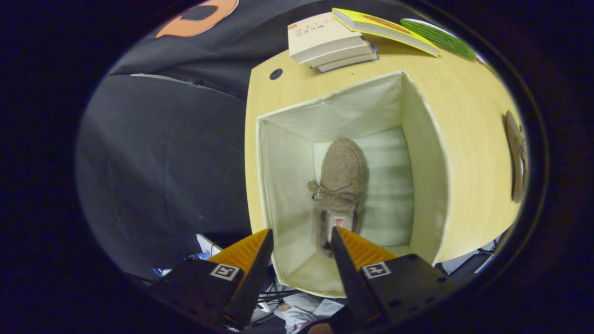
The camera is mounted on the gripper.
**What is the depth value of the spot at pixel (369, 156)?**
26.5 centimetres.

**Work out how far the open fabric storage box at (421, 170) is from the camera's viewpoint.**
15.5 centimetres.

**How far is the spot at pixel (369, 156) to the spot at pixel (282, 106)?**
29.7 centimetres.

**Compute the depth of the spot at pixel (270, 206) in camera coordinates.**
18.6 centimetres.

